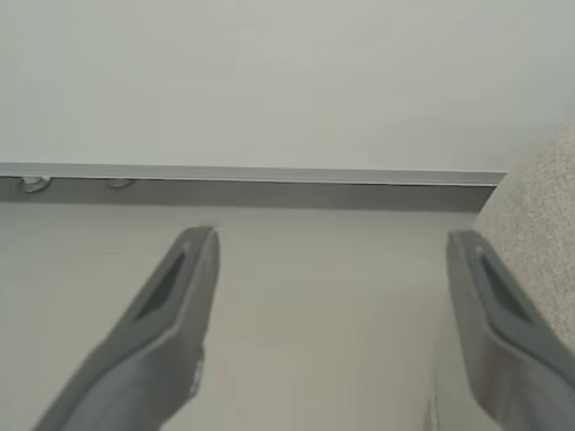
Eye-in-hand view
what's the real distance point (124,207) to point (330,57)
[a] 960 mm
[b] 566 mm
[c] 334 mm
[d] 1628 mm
c
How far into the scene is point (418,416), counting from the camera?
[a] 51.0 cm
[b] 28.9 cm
a
